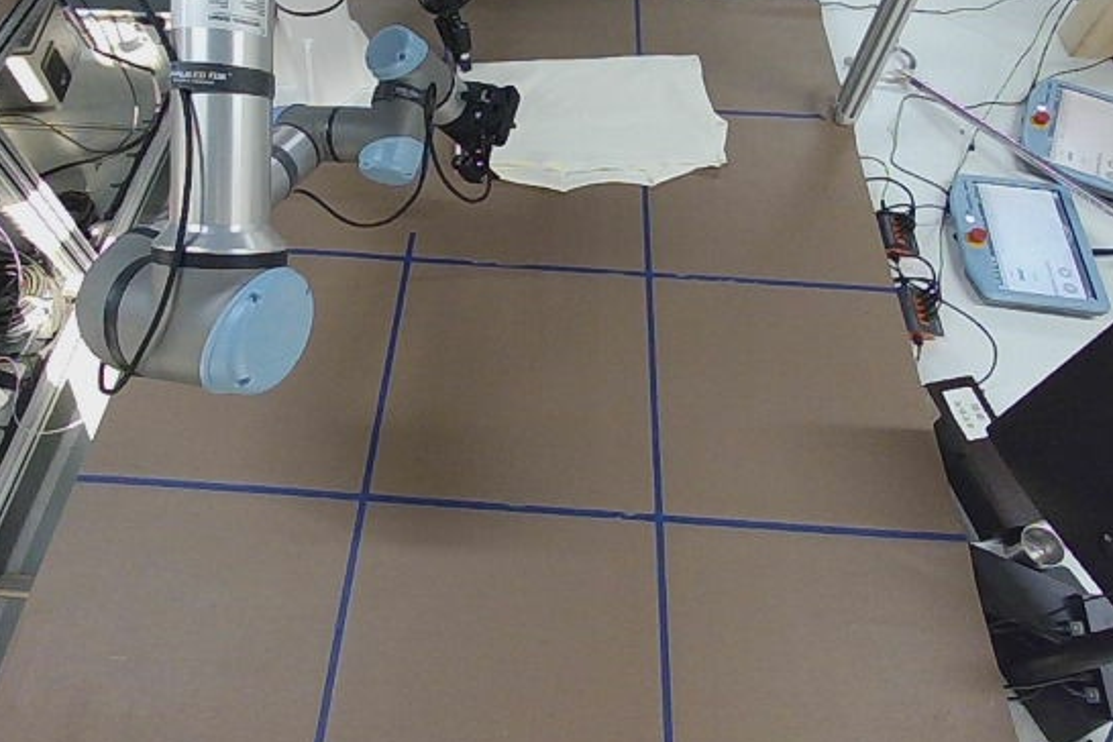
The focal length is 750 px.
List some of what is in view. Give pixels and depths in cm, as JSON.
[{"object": "black monitor", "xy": [1087, 441], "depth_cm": 86.1}, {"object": "reacher grabber stick", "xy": [895, 74], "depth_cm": 166.1}, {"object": "orange black connector strip", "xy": [920, 298], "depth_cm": 127.3}, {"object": "silver metal cylinder", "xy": [1040, 541], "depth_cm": 106.0}]
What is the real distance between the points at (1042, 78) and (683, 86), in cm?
84.9
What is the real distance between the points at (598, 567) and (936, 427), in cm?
54.4
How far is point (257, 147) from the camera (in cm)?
65.6
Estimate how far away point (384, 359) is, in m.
1.140
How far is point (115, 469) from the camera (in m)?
1.039
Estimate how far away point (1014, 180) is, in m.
1.474
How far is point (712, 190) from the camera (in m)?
1.339
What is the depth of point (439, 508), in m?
1.010
